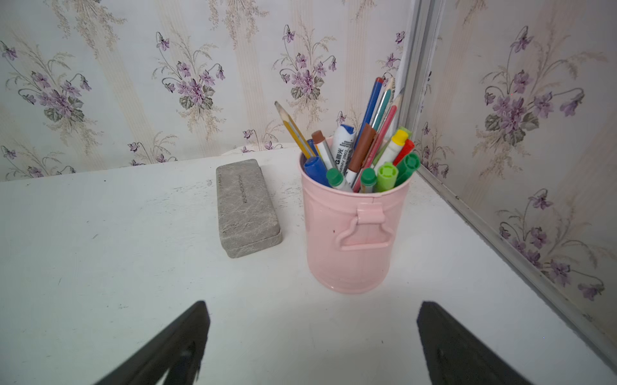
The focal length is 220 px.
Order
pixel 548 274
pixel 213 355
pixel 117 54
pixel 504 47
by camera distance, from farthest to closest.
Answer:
pixel 117 54
pixel 504 47
pixel 548 274
pixel 213 355

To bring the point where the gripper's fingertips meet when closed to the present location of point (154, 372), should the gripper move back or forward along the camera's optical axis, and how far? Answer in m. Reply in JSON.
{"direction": "back", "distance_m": 0.030}

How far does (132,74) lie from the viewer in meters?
0.39

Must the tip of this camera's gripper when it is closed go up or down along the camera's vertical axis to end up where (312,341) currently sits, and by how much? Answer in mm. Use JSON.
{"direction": "down", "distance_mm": 69}

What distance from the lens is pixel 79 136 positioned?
427 millimetres

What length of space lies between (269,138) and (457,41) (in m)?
0.40

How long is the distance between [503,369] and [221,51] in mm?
493

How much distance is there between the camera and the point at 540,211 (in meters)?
0.27

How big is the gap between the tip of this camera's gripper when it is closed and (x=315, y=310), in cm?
12.2

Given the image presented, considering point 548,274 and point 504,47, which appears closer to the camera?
point 548,274

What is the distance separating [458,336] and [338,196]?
0.332ft

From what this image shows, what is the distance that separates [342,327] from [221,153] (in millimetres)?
423

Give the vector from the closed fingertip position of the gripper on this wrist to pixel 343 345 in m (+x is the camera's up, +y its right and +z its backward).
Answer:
(-0.070, 0.027, -0.086)

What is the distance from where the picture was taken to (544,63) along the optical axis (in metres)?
0.25

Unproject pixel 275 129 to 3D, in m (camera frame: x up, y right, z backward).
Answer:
(0.129, -0.079, -0.486)

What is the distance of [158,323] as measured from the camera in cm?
20.1

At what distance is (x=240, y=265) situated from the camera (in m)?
0.25

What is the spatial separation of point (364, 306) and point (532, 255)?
10.28 inches

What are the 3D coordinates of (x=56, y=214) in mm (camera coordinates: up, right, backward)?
(-33, -387, -329)

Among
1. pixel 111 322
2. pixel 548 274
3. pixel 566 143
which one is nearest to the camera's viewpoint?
pixel 111 322

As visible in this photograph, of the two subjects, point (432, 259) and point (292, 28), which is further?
point (292, 28)

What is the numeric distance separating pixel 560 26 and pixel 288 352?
42.1 cm

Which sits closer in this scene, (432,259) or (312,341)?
(312,341)

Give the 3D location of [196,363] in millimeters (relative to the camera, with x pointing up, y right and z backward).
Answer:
(-65, -47, -88)

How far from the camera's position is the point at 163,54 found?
1.267 ft

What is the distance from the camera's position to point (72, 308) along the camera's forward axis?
0.22m

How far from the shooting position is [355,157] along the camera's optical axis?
0.18 m
